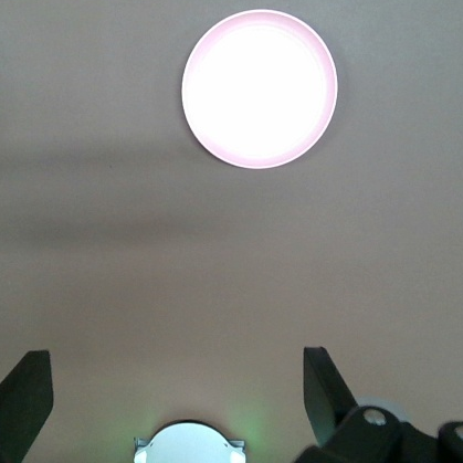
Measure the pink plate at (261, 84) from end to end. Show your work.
True size ~ 19.6 cm
Endpoints: (203, 145), (315, 33)
Size in the image = sqrt((315 - 203)**2 + (145 - 33)**2) = 158 px
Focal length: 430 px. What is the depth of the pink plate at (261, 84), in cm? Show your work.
Depth = focal length * true size / size in the image = 430 * 19.6 / 158 = 53.3 cm
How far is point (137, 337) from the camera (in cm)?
66.6
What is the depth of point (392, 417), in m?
0.10
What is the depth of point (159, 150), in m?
0.59
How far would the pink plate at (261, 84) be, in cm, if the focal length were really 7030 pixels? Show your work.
Depth = focal length * true size / size in the image = 7030 * 19.6 / 158 = 872.1 cm
